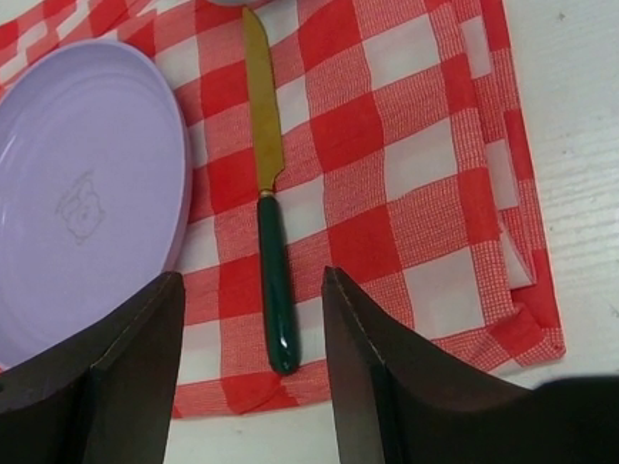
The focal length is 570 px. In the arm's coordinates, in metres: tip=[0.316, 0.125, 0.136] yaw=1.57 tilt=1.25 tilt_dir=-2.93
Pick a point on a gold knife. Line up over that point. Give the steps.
Gold knife: pixel (270, 250)
Going straight down, the gripper lands at: (396, 320)
Offset right in the image ~ -0.051 m
Offset up in the image ~ 0.033 m
Image right, in the arm's axes = (cos(yaw), sin(yaw)) = (cos(1.57), sin(1.57)) = (0.001, 1.000)
Image up, in the arm's axes = (-sin(yaw), cos(yaw)) = (-1.000, 0.001)
Move = offset right * image right + offset up * image up = -0.051 * (0.001, 1.000) + 0.033 * (-1.000, 0.001) = (-0.033, -0.051) m
New position = tip + move = (0.316, 0.125) + (-0.033, -0.051) = (0.283, 0.074) m
Distance to move = sqrt((-0.033)**2 + (-0.051)**2) = 0.061 m
Lined up already (within 0.02 m)? 0.061 >= 0.02, so no
